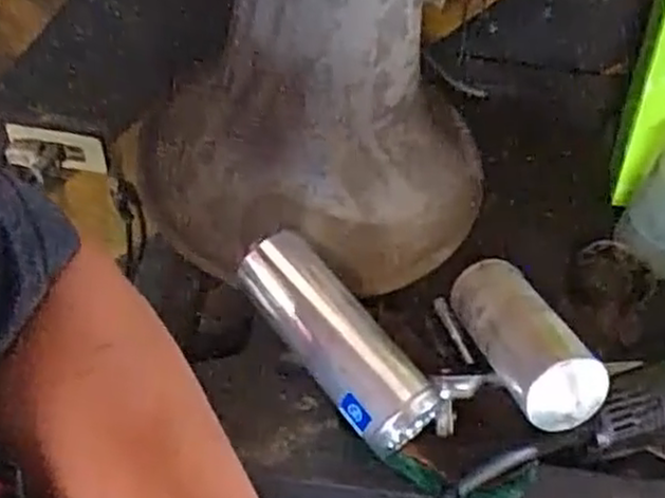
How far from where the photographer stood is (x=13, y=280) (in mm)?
328

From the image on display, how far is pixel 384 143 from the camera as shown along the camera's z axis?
0.599 m

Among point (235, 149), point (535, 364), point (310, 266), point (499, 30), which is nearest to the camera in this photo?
point (535, 364)

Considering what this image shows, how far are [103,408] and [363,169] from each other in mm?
334

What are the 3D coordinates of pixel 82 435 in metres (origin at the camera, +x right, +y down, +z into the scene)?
(-0.099, 0.074, 0.313)

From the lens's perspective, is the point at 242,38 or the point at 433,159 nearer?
the point at 242,38

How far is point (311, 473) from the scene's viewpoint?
0.556 metres

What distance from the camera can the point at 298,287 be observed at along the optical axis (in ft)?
1.866

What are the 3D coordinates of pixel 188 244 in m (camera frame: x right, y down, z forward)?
(-0.117, -0.003, 0.643)

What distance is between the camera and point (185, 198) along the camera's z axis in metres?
0.652

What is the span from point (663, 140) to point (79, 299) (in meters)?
0.526

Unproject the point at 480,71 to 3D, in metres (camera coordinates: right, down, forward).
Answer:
(0.151, -0.182, 0.809)

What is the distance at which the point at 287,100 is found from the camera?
0.586 m

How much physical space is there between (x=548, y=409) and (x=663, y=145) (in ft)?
0.950

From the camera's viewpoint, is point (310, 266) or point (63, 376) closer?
point (63, 376)

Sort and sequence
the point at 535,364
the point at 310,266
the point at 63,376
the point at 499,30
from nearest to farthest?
the point at 63,376
the point at 535,364
the point at 310,266
the point at 499,30

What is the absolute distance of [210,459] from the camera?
0.317 meters

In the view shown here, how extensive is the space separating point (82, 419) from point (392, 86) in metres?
0.363

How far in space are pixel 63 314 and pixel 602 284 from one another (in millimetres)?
489

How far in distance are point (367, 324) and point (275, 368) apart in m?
0.083

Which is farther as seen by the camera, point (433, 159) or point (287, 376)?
point (433, 159)

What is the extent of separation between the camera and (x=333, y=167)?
23.72 inches

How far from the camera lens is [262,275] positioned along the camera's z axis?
1.881 feet
